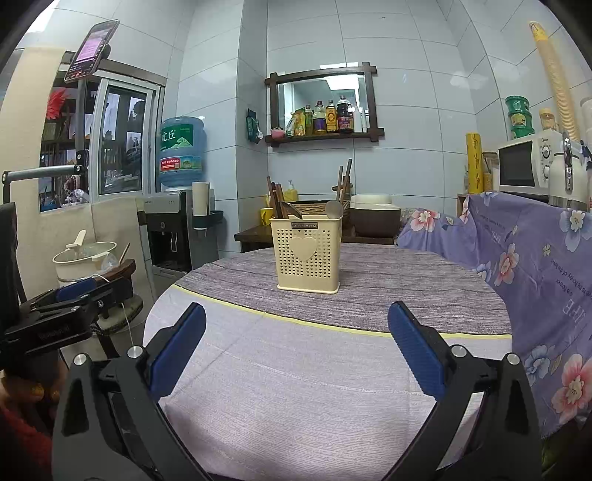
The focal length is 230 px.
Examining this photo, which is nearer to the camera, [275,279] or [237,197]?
[275,279]

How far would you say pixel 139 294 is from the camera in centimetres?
104.7

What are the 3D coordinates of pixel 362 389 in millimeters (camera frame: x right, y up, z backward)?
(72, -166, -204)

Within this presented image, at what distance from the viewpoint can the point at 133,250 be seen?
1010mm

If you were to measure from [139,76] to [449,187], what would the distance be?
2024mm

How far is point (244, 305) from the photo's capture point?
41.6cm

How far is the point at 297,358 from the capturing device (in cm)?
26.9

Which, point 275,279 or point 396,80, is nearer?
point 275,279

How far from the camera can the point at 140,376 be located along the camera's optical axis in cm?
4.7

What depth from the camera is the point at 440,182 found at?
1.189 m

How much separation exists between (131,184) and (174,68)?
34.47 inches

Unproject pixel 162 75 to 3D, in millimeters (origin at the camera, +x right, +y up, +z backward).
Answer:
(-876, 1066, -997)

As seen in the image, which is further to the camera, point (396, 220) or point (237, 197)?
point (237, 197)

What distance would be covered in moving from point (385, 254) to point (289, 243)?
37.6 cm

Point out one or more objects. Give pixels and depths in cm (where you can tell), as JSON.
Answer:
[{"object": "flowered purple cloth", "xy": [536, 259]}, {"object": "purple-grey cloth", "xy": [370, 285], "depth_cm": 47.6}]

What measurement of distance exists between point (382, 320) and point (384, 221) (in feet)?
2.113

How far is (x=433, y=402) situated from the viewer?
159 millimetres

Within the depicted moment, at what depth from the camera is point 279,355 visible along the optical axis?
0.276m
